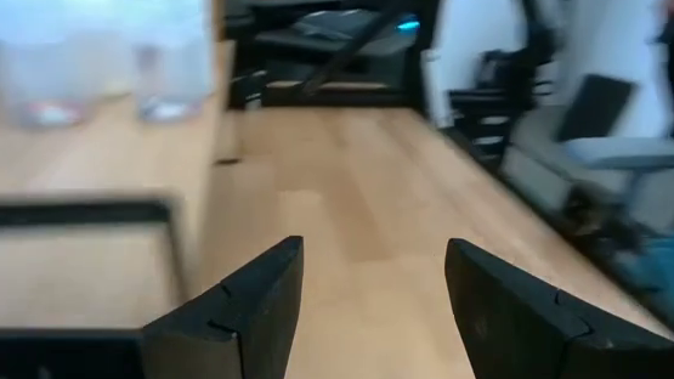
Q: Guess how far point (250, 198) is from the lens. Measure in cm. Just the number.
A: 43
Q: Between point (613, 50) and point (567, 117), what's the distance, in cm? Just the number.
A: 48
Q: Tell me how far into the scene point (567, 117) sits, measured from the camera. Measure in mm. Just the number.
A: 2477
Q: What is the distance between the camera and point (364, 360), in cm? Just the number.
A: 25
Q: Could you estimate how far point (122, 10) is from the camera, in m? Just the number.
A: 0.23
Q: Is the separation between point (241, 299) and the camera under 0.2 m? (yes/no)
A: Yes
